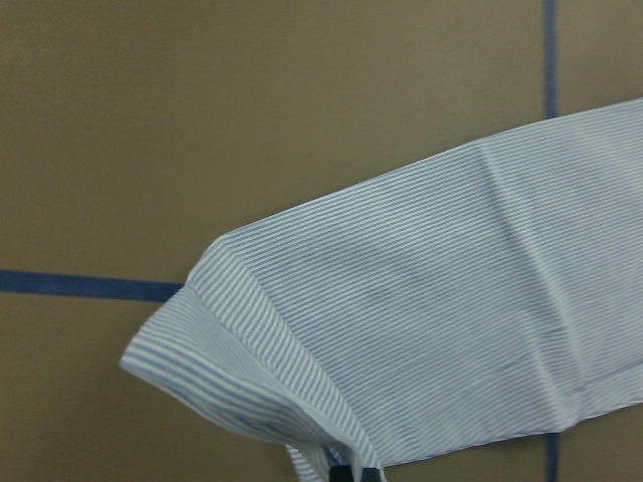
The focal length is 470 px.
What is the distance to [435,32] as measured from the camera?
29.7 centimetres

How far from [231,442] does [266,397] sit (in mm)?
61

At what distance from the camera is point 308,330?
0.242 metres

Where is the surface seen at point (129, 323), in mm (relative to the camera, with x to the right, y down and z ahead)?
(-90, 38, 219)

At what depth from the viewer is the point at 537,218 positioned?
0.292 metres

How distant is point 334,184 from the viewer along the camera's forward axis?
0.855ft

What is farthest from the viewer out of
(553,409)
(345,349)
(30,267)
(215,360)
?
(553,409)

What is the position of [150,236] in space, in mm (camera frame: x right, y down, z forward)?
(-84, -4, 229)

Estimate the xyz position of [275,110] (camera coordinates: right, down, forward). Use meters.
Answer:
(-0.025, -0.073, 0.258)

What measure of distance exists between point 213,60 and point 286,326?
148mm

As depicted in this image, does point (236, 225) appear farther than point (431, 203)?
No

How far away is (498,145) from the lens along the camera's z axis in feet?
0.969

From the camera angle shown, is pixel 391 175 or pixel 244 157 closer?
pixel 244 157

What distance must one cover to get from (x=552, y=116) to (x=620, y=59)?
3.39 inches

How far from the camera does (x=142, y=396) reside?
0.215 metres

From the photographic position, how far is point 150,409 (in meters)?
0.215

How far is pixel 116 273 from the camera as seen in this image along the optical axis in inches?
8.72

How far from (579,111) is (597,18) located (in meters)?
0.081

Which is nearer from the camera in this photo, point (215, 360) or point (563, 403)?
point (215, 360)

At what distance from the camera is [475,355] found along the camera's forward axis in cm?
26.5

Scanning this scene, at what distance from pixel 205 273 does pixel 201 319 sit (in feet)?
0.096

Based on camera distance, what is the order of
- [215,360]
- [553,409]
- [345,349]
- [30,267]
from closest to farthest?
1. [215,360]
2. [30,267]
3. [345,349]
4. [553,409]
